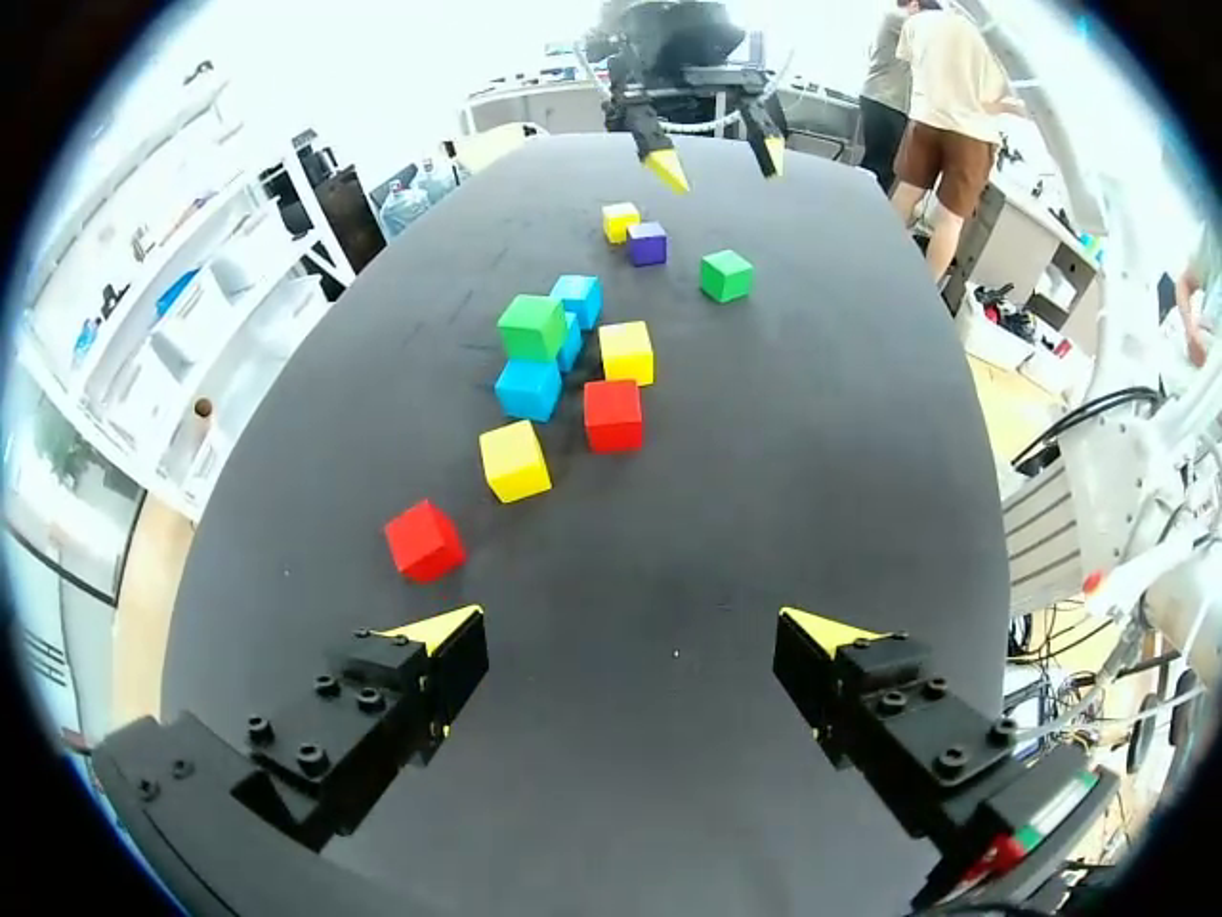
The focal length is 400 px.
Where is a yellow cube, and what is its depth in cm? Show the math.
Pixel: (516, 469)
Edge pixels: (502, 429), (524, 496)
Size in pixels = √((524 - 502)² + (496 - 429)²) = 71 px
True size ≈ 3.9 cm
Depth = focal length × true size / size in pixels = 400 × 3.9 / 71 = 22.0 cm
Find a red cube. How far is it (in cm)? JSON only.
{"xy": [426, 549], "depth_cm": 18.4}
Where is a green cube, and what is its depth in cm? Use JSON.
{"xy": [728, 272], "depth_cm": 27.5}
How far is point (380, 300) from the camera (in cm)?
34.3
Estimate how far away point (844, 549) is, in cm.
20.0
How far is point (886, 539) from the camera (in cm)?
20.0
